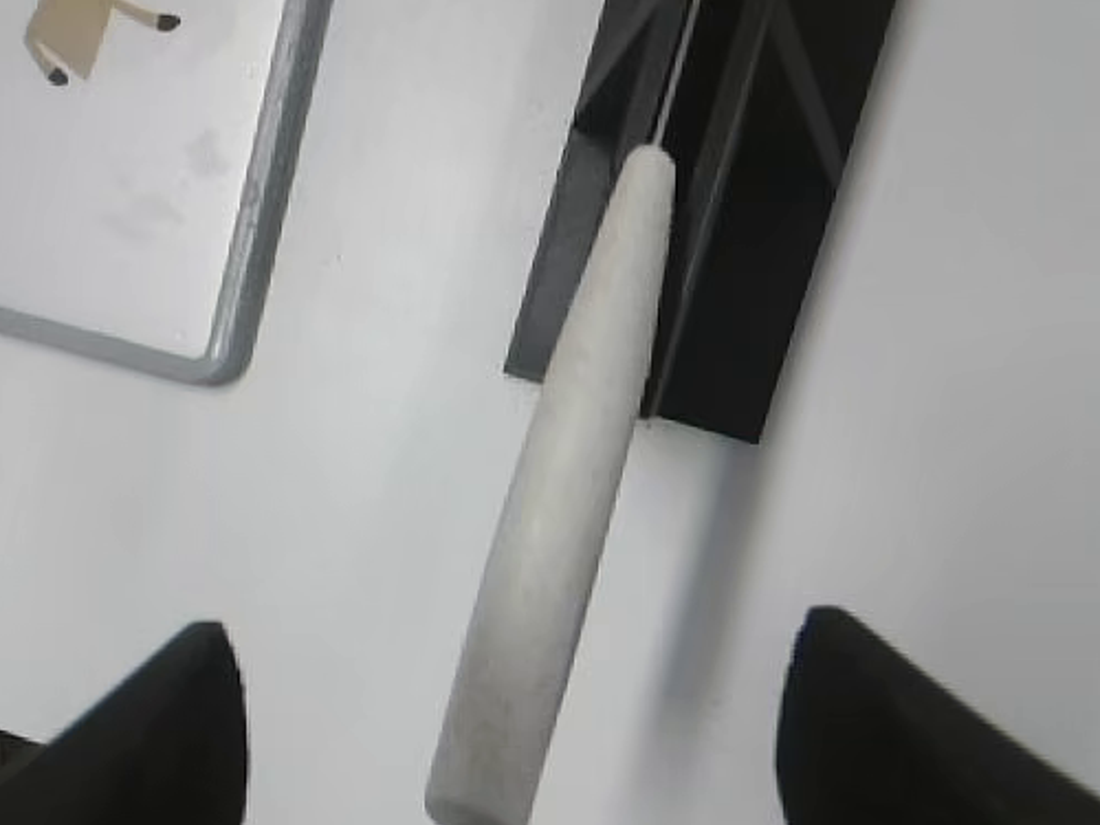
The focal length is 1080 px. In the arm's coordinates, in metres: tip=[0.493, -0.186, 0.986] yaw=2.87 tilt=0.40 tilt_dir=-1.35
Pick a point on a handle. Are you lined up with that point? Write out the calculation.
Handle: at (544, 562)
Going straight down, the gripper lands at: (582, 599)
Offset right in the image ≈ -0.006 m
Offset up in the image ≈ 0.007 m
Image right, in the arm's axes = (cos(yaw), sin(yaw)) = (cos(2.87), sin(2.87)) = (-0.963, 0.268)
Image up, in the arm's axes = (-sin(yaw), cos(yaw)) = (-0.268, -0.963)
Move = offset right · image right + offset up · image up = -0.006 · (-0.963, 0.268) + 0.007 · (-0.268, -0.963) = (0.004, -0.008) m
Goal = tip + move = (0.493, -0.186) + (0.004, -0.008) = (0.497, -0.194) m
Distance to move = √(0.004² + (-0.008)²) = 0.009 m
Lined up (within 0.02 m)? 0.009 < 0.02, so yes
